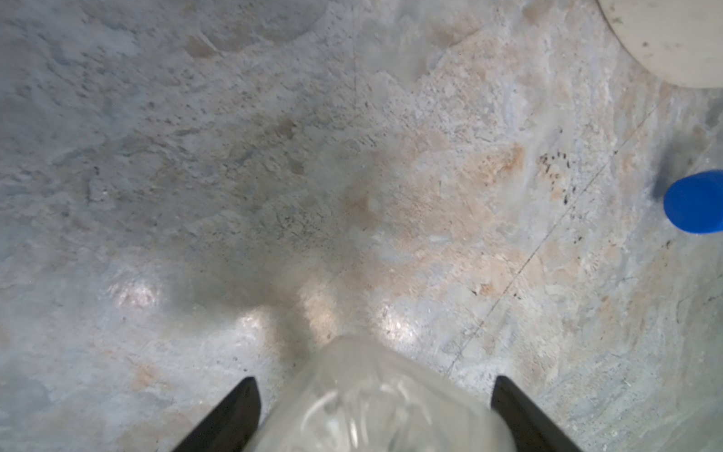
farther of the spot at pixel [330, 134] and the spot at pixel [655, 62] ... the spot at pixel [655, 62]
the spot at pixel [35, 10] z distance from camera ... 8.8 cm
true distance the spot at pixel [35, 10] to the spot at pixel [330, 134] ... 8.7 cm
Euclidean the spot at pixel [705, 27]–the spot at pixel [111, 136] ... 21.6 cm
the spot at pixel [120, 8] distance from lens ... 9.2 cm
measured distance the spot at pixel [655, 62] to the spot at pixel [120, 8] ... 21.8 cm
